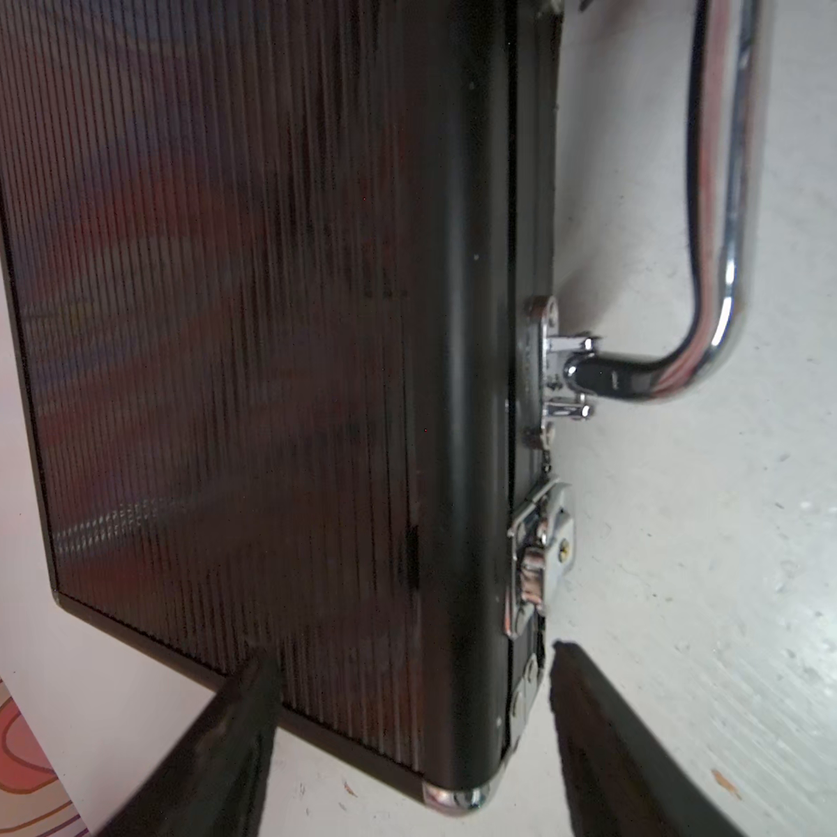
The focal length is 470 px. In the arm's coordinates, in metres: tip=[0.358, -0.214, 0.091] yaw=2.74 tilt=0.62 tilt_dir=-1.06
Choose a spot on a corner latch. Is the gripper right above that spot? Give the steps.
Corner latch: at (535, 562)
Where the gripper would land: (423, 655)
Offset right in the picture ≈ 0.019 m
Offset up in the picture ≈ 0.018 m
Picture right, in the arm's axes = (cos(yaw), sin(yaw)) = (cos(2.74), sin(2.74)) = (-0.920, 0.391)
Picture up, in the arm's axes = (-sin(yaw), cos(yaw)) = (-0.391, -0.920)
Move = offset right * picture right + offset up * picture up = 0.019 * (-0.920, 0.391) + 0.018 * (-0.391, -0.920) = (-0.025, -0.009) m
New position = tip + move = (0.358, -0.214) + (-0.025, -0.009) = (0.333, -0.223) m
Length of the move = sqrt((-0.025)^2 + (-0.009)^2) = 0.027 m
Lined up (within 0.02 m)? 0.027 >= 0.02, so no
